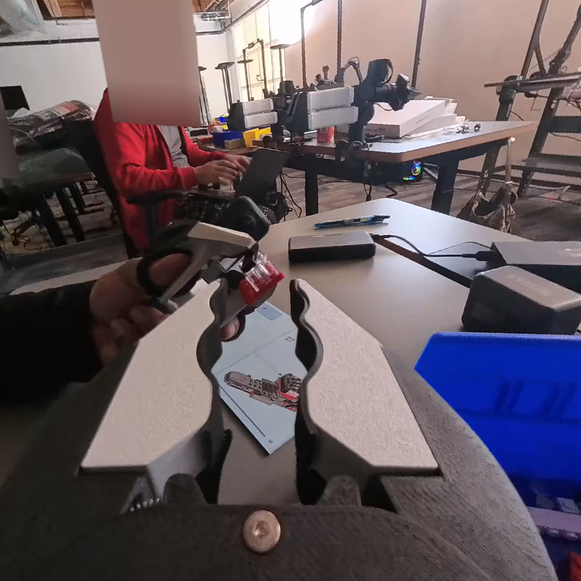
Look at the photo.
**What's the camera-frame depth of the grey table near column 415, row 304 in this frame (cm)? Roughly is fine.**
38 cm

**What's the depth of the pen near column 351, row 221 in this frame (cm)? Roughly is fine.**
61 cm

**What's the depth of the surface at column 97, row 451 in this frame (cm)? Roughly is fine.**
6 cm

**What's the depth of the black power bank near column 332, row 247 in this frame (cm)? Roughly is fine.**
48 cm

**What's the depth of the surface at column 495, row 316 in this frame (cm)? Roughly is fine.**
30 cm

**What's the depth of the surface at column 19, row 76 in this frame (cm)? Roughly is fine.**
461 cm

